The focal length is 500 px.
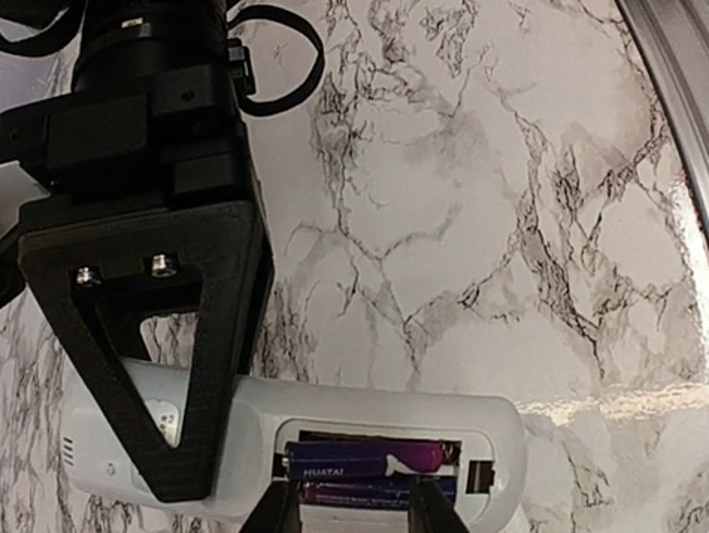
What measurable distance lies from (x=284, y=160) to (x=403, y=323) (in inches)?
5.94

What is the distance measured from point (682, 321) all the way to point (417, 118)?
0.198 metres

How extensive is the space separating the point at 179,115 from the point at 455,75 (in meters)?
0.243

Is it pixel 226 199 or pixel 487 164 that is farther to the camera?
pixel 487 164

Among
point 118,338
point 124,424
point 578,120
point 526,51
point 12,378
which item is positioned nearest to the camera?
point 124,424

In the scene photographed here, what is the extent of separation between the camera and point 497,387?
0.239 m

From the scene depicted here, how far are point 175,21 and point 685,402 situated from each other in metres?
0.260

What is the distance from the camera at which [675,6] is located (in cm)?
24.9

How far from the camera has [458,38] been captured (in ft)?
1.034

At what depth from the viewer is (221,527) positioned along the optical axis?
10.98 inches

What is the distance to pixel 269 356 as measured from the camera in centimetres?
30.2

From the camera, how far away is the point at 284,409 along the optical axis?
134mm

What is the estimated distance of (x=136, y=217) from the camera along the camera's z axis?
0.383 ft

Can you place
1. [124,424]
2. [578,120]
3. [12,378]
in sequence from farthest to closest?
[12,378], [578,120], [124,424]

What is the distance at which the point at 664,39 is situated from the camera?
0.248 metres

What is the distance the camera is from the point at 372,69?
339 mm

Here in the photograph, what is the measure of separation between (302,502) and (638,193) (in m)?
0.219

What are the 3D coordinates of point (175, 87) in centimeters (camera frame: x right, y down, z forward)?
(-4.1, -4.1, 10.6)

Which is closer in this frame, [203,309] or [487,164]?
[203,309]

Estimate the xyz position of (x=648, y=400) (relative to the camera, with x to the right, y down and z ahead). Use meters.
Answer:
(0.137, 0.064, 0.204)

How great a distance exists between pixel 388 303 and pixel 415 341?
2.7 cm

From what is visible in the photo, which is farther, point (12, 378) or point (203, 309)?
point (12, 378)

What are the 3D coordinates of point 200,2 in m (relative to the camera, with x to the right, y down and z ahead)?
(-0.052, -0.089, 0.150)
